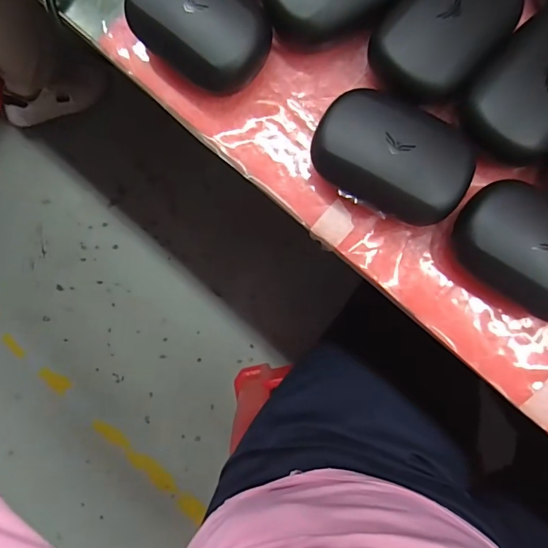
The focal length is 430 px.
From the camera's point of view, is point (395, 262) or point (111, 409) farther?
point (111, 409)

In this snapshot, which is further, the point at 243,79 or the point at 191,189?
the point at 191,189

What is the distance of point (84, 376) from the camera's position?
997 millimetres

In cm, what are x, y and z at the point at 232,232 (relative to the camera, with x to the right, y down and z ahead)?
(-9.3, -9.5, 98.4)

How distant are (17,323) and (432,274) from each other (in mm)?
1015

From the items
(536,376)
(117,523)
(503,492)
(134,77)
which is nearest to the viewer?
(536,376)

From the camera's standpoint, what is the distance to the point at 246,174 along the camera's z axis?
0.891ft

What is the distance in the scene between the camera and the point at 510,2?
0.781 feet

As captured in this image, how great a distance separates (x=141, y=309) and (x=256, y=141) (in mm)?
805

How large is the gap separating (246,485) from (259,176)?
0.298 meters

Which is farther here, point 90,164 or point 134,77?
point 90,164

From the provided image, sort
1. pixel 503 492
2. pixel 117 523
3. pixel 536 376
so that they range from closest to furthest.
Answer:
pixel 536 376 < pixel 503 492 < pixel 117 523

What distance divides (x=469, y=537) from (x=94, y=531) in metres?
0.915

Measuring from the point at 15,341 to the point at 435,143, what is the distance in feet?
3.426

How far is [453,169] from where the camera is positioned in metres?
0.226

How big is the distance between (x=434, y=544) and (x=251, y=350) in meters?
0.694

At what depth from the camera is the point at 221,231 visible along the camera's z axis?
3.250 ft

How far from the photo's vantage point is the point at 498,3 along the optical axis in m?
0.235

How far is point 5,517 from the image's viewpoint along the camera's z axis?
0.215m

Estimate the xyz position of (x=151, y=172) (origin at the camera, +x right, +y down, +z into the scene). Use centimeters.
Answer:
(-28.7, -23.9, 102.2)

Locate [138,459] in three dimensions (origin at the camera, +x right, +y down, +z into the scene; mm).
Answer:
(-307, 419, 982)

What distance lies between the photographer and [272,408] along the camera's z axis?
463 millimetres

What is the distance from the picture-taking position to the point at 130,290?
100.6 centimetres
